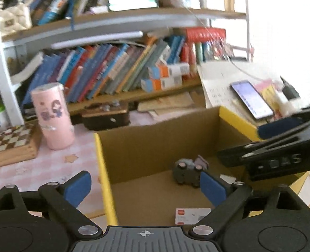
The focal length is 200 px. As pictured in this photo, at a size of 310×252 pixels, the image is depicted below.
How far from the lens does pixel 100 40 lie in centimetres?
57.9

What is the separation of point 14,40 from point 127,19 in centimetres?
40.7

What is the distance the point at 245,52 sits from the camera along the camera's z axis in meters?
0.768

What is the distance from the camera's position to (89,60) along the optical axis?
0.619 m

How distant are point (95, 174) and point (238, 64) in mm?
577

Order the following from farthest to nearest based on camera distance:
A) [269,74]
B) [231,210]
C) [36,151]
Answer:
[269,74] > [36,151] > [231,210]

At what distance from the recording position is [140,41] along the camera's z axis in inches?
26.25

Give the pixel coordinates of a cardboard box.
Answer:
(104,175)

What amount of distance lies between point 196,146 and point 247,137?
10.9 centimetres

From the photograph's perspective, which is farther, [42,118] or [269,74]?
[269,74]

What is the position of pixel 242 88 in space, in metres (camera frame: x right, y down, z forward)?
(0.270, -0.114, 0.556)

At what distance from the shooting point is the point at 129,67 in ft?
2.234

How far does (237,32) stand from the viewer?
0.787 meters

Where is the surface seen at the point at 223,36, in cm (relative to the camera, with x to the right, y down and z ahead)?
(31.2, -40.2, 78.1)

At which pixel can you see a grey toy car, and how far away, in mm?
(188, 171), 332 mm

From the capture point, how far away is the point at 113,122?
54.0 centimetres

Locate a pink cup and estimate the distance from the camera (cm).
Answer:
(54,115), 43.5 cm

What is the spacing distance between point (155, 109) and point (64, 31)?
420 mm

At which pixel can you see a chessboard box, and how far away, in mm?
[1,147], 412 mm

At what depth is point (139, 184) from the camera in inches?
14.05

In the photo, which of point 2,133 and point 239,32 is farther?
point 239,32
